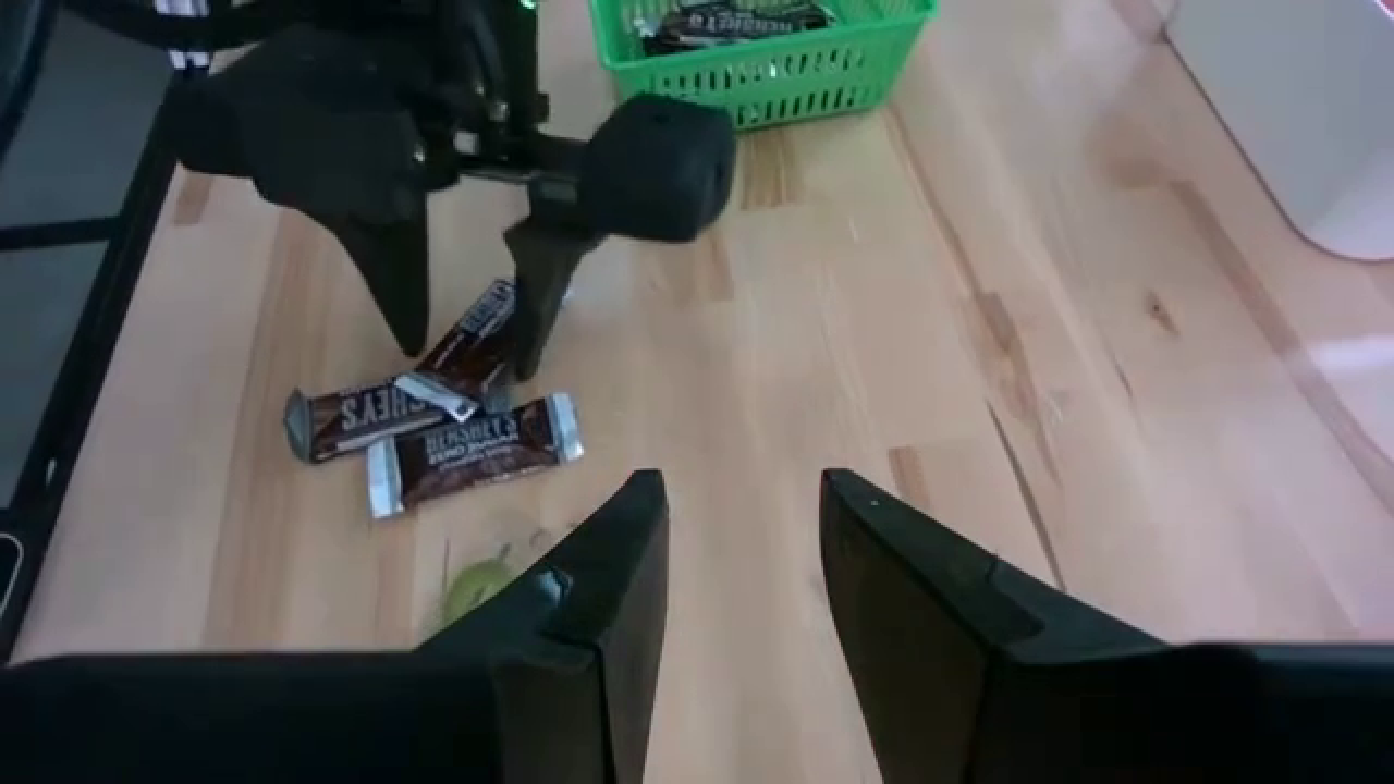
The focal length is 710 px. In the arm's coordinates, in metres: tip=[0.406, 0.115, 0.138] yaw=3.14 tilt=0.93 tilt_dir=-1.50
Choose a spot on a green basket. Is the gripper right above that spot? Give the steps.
Green basket: at (761, 79)
Where the gripper would land: (769, 677)
Error right in the picture ≈ 0.011 m
Error up in the picture ≈ 0.248 m
Picture right, in the arm's axes = (cos(yaw), sin(yaw)) = (cos(3.14), sin(3.14)) = (-1.000, 0.002)
Picture up, in the arm's axes = (-sin(yaw), cos(yaw)) = (-0.002, -1.000)
Move = error right × picture right + error up × picture up = 0.011 × (-1.000, 0.002) + 0.248 × (-0.002, -1.000) = (-0.011, -0.248) m
Goal = tip + move = (0.406, 0.115) + (-0.011, -0.248) = (0.395, -0.133) m
Length of the move = √((-0.011)² + (-0.248)²) = 0.248 m
Lined up (within 0.02 m)? 0.248 ≥ 0.02, so no
